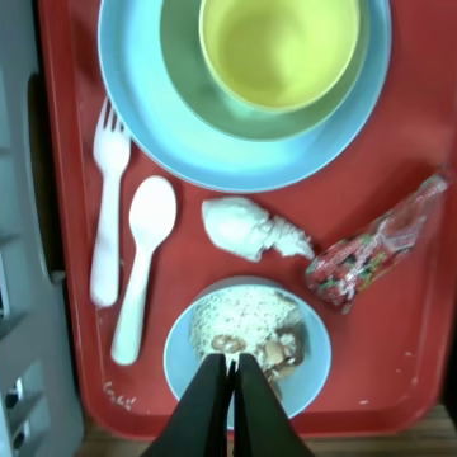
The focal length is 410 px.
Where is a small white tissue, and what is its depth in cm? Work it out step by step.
Position in the image: (243, 230)
Edges: (246, 258), (265, 210)
Size in pixels = √((265 - 246)² + (258 - 210)²) = 52 px
True size ≈ 3.8 cm
Distance from the camera = focal length × true size / size in pixels = 410 × 3.8 / 52 = 30.0 cm
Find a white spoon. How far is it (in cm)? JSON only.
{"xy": [152, 211], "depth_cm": 30.1}
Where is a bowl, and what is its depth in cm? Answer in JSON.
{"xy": [302, 385], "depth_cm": 31.7}
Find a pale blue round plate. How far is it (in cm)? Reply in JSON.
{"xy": [229, 164], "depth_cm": 29.2}
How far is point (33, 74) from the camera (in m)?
0.261
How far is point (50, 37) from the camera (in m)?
0.258
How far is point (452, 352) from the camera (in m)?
0.347
